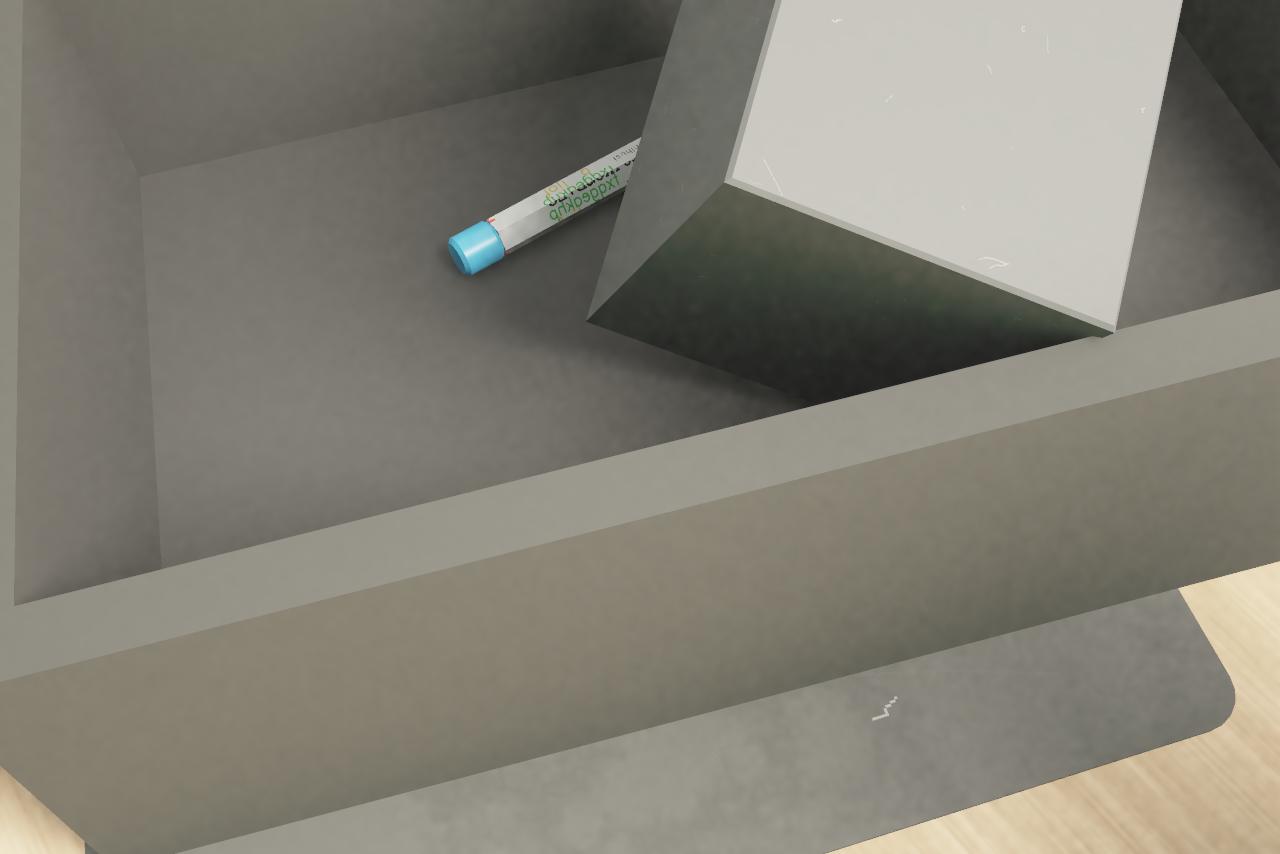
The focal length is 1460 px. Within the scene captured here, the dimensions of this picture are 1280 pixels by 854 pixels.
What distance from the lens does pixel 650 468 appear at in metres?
0.231

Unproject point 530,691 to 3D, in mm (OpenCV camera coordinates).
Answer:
(-20, 47, 262)

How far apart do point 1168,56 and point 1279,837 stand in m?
0.140

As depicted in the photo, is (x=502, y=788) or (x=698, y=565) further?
(x=502, y=788)

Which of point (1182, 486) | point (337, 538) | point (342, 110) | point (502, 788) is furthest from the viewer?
point (342, 110)

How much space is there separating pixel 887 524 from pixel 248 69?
0.214 metres

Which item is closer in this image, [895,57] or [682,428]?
[895,57]

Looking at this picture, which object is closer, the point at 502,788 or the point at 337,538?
the point at 337,538

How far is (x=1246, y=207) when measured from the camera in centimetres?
34.7

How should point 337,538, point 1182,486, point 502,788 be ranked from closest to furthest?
1. point 337,538
2. point 1182,486
3. point 502,788

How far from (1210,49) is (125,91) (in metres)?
0.274

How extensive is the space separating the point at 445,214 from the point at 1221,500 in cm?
19.7

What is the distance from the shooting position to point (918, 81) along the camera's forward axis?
0.762ft

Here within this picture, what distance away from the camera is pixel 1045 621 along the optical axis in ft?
0.956

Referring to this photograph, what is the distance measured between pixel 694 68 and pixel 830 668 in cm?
11.9

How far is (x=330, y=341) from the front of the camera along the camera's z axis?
13.68 inches

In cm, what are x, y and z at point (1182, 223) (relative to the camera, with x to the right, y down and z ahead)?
(12.8, -4.8, 34.6)

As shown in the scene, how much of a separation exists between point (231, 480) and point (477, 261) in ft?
0.253

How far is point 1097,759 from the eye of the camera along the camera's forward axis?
0.275m

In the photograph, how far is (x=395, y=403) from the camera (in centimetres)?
33.5

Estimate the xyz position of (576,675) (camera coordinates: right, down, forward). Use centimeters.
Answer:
(-1.1, 4.4, 26.2)

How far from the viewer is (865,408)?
0.235 m

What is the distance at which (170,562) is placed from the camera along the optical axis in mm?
315
